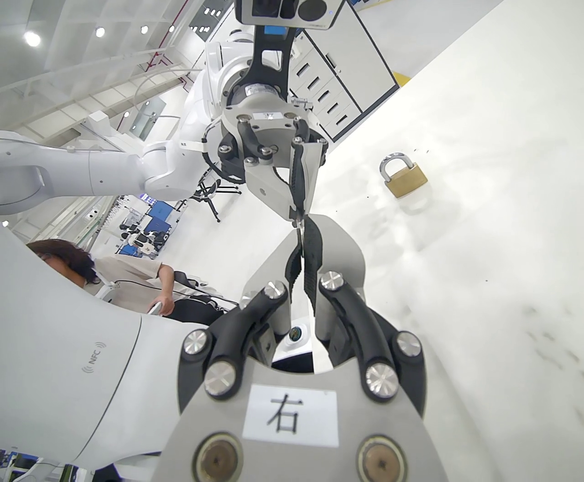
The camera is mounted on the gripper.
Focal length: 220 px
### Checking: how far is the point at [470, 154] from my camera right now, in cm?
Estimated at 26.3 cm.

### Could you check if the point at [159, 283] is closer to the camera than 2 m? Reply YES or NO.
YES

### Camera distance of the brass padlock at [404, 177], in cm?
28.7 cm or so.

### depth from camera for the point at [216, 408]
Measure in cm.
Roughly 6.1 cm.

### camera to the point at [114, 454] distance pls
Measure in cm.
The point at [114, 454] sits about 24.5 cm away.

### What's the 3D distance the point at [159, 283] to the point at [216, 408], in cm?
That's roughly 132.2 cm.

